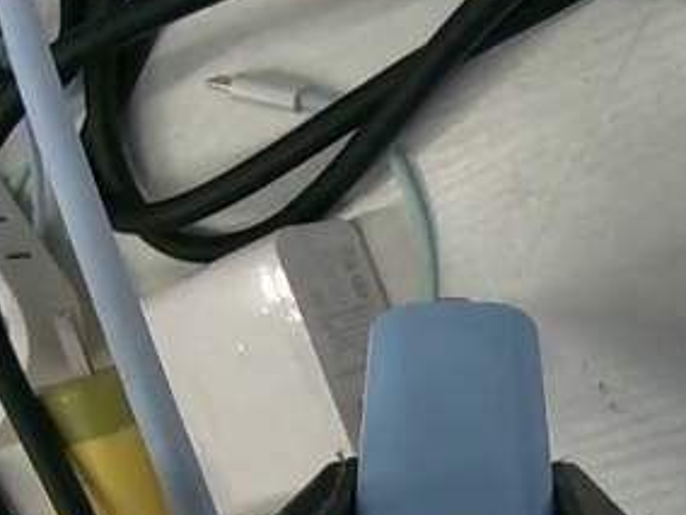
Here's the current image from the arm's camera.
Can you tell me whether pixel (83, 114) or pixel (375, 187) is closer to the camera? Pixel (375, 187), I think.
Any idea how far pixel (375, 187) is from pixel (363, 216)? The distance is about 0.007 metres.
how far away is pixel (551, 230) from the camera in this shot The camera is 0.189 metres from pixel (551, 230).
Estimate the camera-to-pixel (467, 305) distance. That's 0.148 metres.
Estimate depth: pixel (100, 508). Roughly 0.214 metres.
